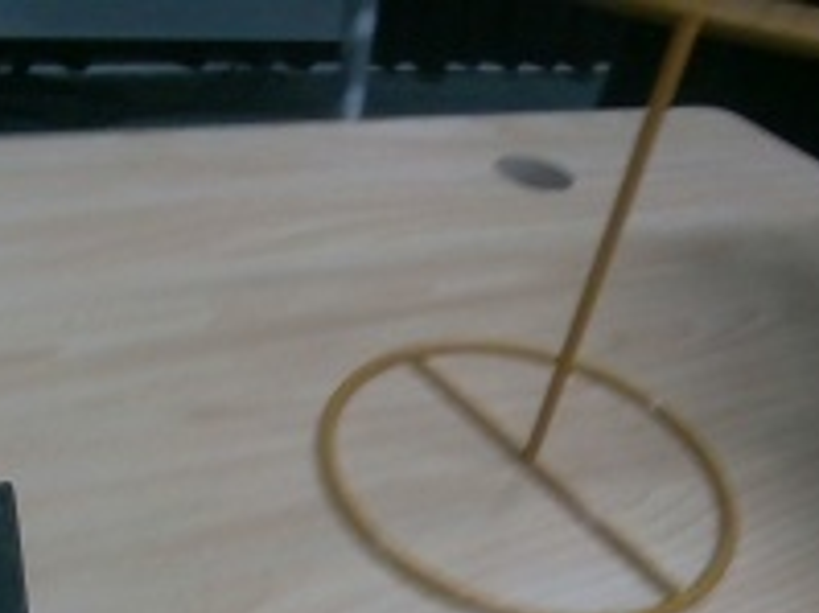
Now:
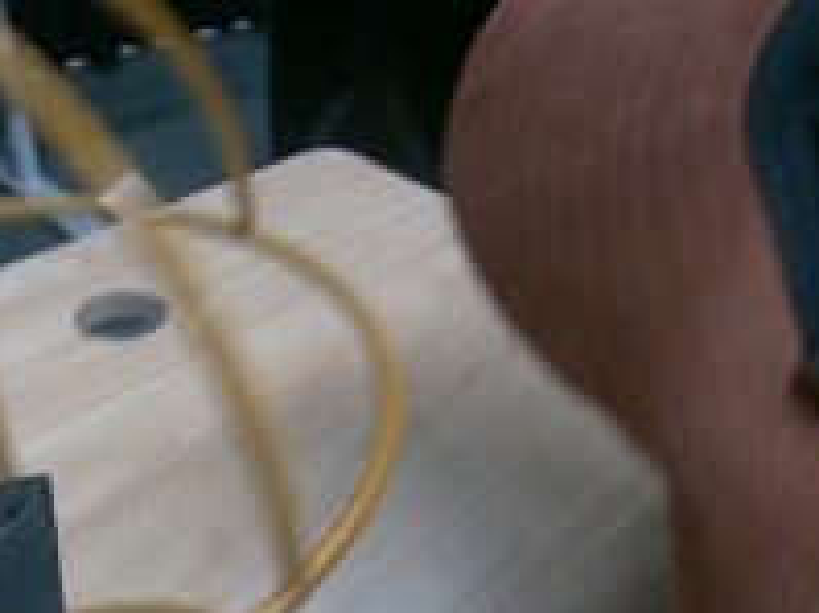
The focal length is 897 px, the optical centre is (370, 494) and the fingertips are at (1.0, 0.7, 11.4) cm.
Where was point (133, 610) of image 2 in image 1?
[546, 358]
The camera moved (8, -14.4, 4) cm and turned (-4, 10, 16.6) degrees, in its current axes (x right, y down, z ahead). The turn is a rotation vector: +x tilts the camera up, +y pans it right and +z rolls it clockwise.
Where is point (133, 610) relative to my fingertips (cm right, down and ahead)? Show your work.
In image 1: (546, 358)
Lens distortion: small
Without the rotation = (546, 358) rotated by (4, -10, -16.6) degrees = (336, 274)
Parallax in y = 274 - 610 = -336 px
Pixels from centre = 274 - 494 = -220 px
Depth = (focal length * move down - pixels from centre * move ahead) / parallax = (897 * (-14.4) - (-220) * 4) / (-336) = (-12916.8 - (-880)) / (-336) = -12036.8 / (-336) = 35.8 cm
Right of the camera = (x - centre x) * depth / focal length = (133 - 370) * 35.8 / 897 = -9.5 cm
Down from the camera = (y - centre y) * depth / focal length = (610 - 494) * 35.8 / 897 = 4.6 cm
Offset = (right, down, depth) - fingertips = (-9.5, 4.6, 35.8) - (1.0, 0.7, 11.4) = (-10.5, 3.9, 24.4) cm
Between the fingers? no
